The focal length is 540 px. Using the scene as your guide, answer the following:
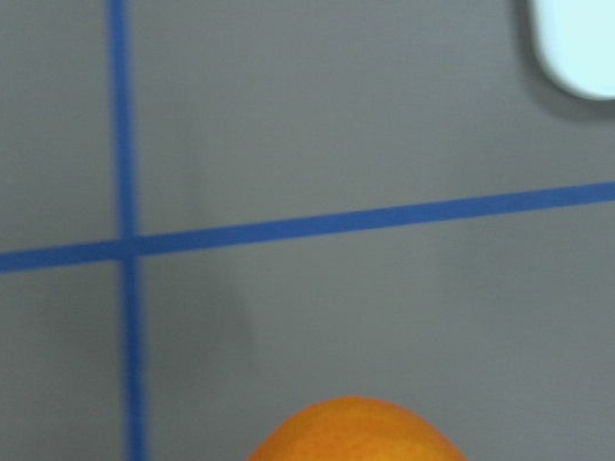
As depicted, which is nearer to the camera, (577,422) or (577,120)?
(577,422)

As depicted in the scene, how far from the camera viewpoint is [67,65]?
282mm

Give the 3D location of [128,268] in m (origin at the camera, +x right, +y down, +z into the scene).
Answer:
(-0.088, 0.019, 0.267)

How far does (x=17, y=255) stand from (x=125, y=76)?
105 millimetres

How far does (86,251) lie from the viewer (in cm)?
26.8

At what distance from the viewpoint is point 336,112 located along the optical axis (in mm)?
281

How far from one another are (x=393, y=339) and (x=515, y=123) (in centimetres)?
12.9

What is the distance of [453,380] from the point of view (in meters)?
0.262

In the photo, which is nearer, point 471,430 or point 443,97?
point 471,430

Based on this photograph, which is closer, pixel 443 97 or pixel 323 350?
pixel 323 350

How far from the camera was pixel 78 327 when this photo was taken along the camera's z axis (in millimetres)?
262

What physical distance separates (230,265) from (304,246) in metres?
0.038

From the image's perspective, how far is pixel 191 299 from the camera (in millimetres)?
265

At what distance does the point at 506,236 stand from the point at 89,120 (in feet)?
0.725

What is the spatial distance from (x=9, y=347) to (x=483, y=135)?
259 mm

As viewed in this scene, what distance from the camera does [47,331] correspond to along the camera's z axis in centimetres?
26.2

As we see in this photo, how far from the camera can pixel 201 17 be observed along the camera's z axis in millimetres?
287

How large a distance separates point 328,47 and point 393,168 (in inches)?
2.87

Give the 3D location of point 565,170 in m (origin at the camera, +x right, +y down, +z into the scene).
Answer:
(0.134, -0.031, 0.278)

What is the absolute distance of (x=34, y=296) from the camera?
26.4cm

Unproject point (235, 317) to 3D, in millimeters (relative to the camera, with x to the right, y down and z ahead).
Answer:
(-36, 43, 264)
